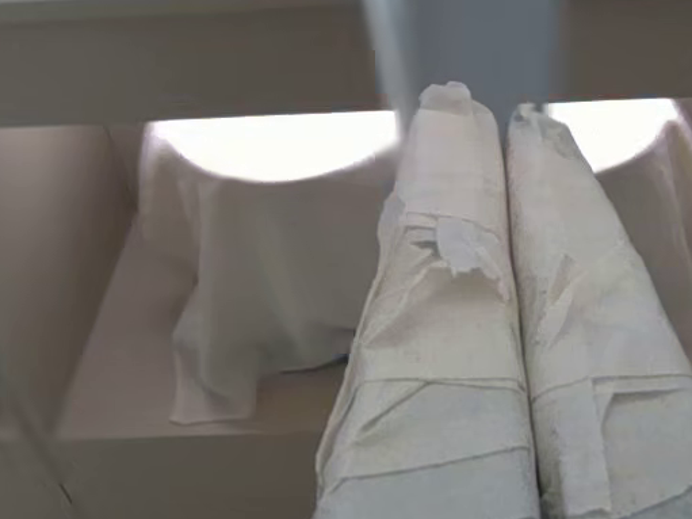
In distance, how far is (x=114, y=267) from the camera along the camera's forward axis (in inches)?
42.24

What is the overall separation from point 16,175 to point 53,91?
0.268 meters

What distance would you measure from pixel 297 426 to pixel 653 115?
463 mm

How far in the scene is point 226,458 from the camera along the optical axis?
0.938m

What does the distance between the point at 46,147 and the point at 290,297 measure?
29.3cm

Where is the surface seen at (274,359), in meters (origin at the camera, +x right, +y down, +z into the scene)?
(-0.073, 0.102, 0.931)

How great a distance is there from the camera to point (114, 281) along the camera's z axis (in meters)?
1.062

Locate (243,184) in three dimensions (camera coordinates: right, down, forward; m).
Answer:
(-0.093, -0.069, 0.814)

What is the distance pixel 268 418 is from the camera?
0.918 metres

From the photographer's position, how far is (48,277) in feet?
3.015

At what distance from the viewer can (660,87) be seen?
57.6cm

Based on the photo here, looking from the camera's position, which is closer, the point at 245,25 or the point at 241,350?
the point at 245,25

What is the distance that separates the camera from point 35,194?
890 mm

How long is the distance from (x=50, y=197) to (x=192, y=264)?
0.524 ft

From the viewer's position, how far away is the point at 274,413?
0.919 metres

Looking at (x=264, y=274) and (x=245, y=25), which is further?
(x=264, y=274)

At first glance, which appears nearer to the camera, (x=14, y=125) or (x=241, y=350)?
(x=14, y=125)

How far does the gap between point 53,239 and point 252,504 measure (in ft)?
1.173

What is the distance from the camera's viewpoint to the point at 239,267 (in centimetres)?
86.0

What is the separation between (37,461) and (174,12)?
57.4 cm

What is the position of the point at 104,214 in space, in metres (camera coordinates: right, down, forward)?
(-0.278, -0.054, 1.050)
